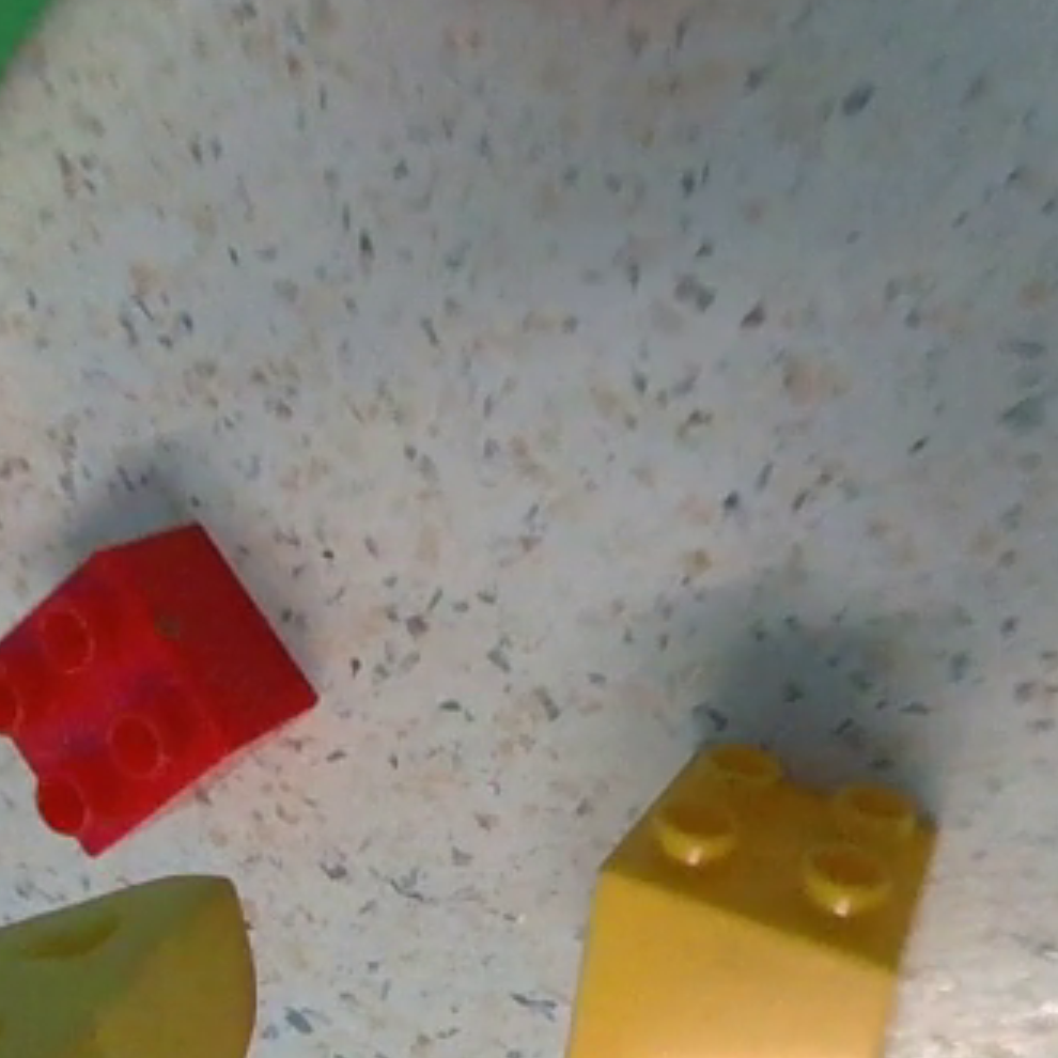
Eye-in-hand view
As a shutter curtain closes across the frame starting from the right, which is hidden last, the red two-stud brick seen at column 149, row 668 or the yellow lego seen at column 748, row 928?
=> the red two-stud brick
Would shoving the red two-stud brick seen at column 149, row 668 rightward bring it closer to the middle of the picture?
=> yes
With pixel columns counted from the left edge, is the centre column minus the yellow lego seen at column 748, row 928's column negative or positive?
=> negative
